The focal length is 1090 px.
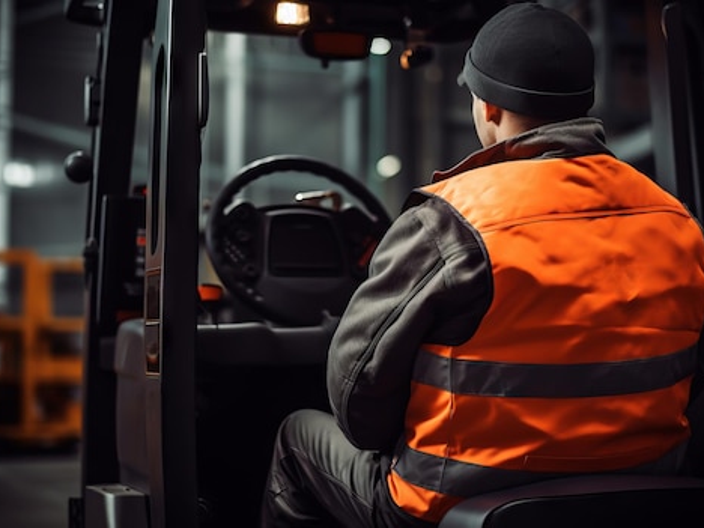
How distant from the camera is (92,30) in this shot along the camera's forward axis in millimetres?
19858

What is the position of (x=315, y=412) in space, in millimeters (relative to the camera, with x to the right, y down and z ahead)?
(-85, 343, 2520)

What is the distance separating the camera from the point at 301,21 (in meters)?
3.19

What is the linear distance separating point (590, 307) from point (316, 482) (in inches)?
33.3

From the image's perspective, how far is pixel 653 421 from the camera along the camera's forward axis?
1.94m

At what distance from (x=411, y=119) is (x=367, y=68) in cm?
448

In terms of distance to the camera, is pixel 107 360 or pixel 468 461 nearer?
pixel 468 461

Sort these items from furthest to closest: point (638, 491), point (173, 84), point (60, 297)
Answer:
point (60, 297), point (173, 84), point (638, 491)

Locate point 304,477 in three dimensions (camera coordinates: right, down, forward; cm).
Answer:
(-11, 48, 247)

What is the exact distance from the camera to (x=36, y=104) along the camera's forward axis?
19.1 metres

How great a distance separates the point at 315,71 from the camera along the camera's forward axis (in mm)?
20020

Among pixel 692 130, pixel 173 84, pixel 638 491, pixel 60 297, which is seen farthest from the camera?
pixel 60 297

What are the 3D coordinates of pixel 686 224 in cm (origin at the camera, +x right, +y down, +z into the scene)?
(62, -7, 202)

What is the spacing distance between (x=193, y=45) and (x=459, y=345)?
0.89 meters

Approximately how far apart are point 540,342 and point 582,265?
0.15 m

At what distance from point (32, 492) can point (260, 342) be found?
5.49 m

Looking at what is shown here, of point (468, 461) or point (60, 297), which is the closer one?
point (468, 461)

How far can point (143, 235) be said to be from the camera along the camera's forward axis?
3.21 m

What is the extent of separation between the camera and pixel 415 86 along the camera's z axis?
13540 mm

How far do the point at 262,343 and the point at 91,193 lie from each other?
31.5 inches

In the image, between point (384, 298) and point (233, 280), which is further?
point (233, 280)

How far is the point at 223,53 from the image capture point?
58.5 ft

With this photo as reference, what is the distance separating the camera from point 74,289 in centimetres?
1793
